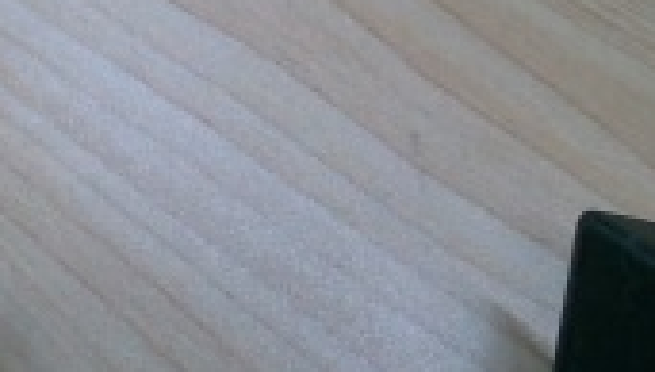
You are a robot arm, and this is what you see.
- Depth-wise, the surface at (273, 232) or the surface at (530, 13): which comes first?
- the surface at (273, 232)
- Along the viewing direction, how far away is the surface at (446, 63)? [mm]
- 133 mm
- At what distance from the camera does the surface at (400, 247) appear? [mm]
- 115 mm
- Quick one: depth of the surface at (511, 82)? [mm]
- 133 mm
- What is the depth value of the surface at (442, 67)? [mm]
- 132 mm
- The surface at (626, 201) is how far from the camera? [mm]
- 125 mm
- Estimate the true distance between the surface at (626, 201) and the surface at (400, 247). [mm]
- 33 mm
